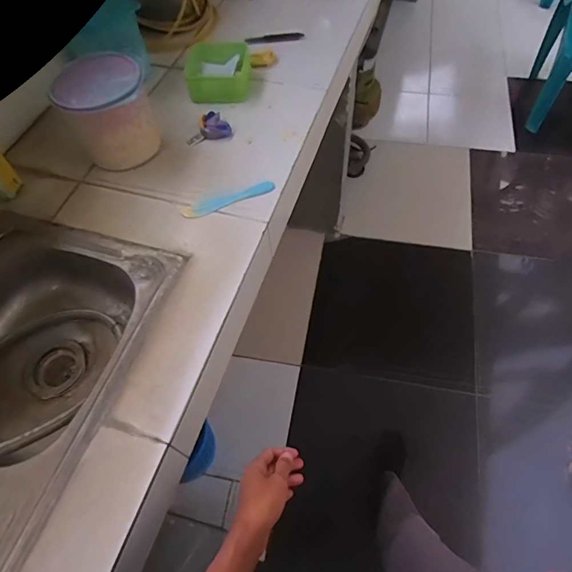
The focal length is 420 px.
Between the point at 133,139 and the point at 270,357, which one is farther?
the point at 270,357

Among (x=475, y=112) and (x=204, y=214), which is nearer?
(x=204, y=214)

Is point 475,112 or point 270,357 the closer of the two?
point 270,357

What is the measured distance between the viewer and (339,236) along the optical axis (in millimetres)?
1745

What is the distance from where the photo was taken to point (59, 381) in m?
0.80

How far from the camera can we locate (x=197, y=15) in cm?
107.6

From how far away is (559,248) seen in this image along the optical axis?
5.541 feet

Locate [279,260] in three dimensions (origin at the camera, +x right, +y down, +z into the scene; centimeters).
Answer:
(-2.6, -10.2, 166.5)

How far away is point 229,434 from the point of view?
4.712ft

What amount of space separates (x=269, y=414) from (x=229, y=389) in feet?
0.56

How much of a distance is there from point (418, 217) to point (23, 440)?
71.36 inches

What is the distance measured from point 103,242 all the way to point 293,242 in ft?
3.31

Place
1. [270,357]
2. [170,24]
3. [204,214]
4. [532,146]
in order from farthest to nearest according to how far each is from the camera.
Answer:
[532,146] > [270,357] > [170,24] > [204,214]

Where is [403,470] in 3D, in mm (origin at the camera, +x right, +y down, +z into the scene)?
(322, 506, 1158)

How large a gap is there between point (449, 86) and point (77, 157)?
2047 mm

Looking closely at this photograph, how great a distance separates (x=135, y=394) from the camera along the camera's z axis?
1.982 ft

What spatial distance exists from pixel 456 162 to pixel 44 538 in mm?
2015

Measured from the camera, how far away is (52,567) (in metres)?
0.52

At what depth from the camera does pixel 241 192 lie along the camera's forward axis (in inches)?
31.34

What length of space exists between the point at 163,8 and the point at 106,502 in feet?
3.64

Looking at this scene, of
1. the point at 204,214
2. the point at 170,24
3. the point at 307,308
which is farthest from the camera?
the point at 307,308

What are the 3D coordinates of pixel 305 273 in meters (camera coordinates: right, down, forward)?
(0.077, -0.051, 1.693)

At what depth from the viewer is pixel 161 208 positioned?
790 mm
